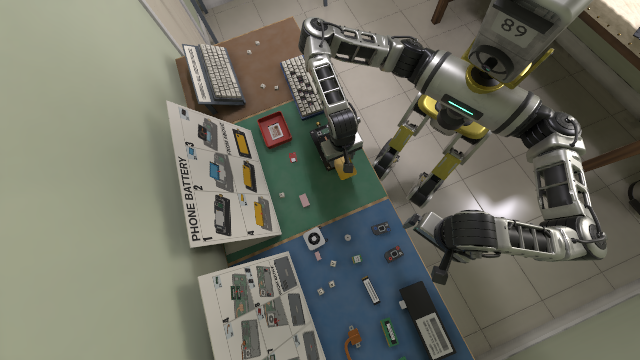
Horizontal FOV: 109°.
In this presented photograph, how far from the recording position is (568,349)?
42.32 inches

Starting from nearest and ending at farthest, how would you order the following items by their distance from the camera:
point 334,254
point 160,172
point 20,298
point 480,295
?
1. point 20,298
2. point 160,172
3. point 334,254
4. point 480,295

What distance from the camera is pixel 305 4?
224.0 cm

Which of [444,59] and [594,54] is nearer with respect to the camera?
[444,59]

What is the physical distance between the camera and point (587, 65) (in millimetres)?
1773

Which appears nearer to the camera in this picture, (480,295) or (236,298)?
(236,298)

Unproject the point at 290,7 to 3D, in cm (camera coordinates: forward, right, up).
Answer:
(224.1, -28.7, 167.7)

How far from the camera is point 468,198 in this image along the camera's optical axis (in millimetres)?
1548

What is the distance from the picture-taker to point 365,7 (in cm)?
216.9

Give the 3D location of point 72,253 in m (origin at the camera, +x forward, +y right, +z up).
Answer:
(0.333, -0.357, -0.106)

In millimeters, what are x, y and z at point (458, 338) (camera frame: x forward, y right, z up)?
(641, 385, -441)

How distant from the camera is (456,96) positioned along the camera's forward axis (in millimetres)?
651

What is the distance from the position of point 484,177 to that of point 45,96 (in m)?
1.996

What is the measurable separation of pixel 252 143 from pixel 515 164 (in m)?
1.767

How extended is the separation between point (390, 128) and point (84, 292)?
1.759m

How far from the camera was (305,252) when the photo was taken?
2.437ft

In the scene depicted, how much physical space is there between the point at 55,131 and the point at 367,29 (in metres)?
2.297

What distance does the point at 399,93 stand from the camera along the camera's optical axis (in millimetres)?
1845

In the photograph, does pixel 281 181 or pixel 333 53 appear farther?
pixel 281 181

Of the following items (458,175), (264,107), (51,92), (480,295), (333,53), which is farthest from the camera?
(458,175)

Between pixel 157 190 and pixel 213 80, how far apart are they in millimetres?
516

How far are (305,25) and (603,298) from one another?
6.787 feet

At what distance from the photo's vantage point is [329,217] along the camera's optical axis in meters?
0.773
